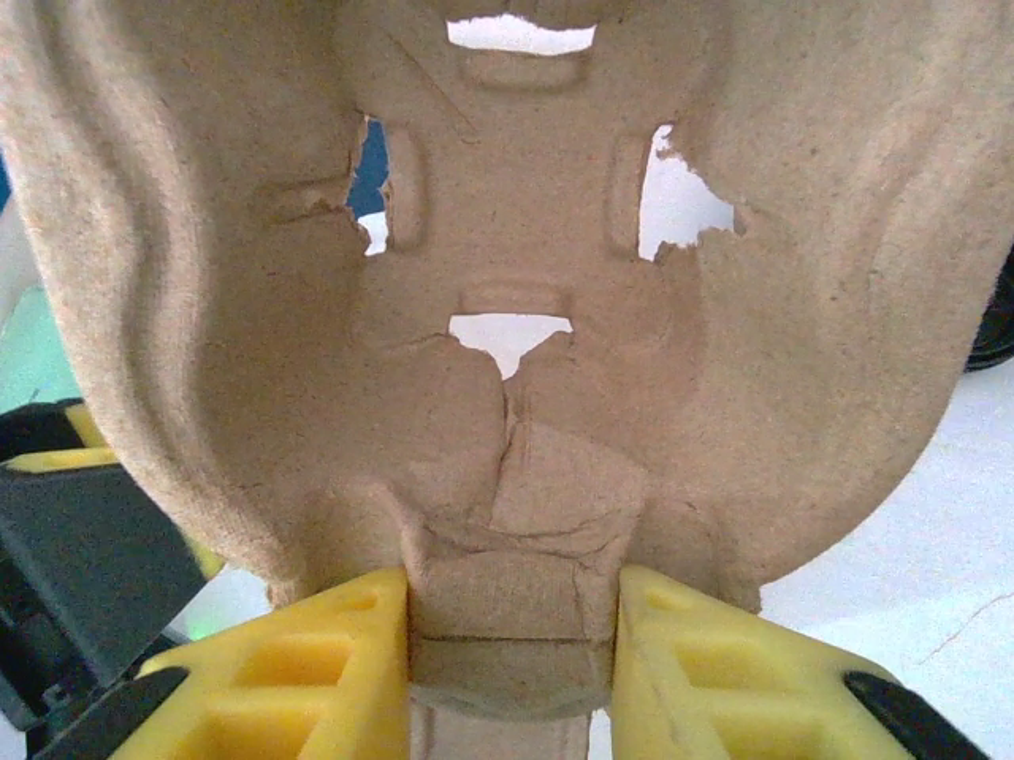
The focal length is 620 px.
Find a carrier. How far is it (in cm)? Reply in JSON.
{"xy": [507, 222], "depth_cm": 10.4}
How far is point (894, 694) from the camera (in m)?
0.060
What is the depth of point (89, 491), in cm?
14.9
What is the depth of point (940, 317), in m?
0.069
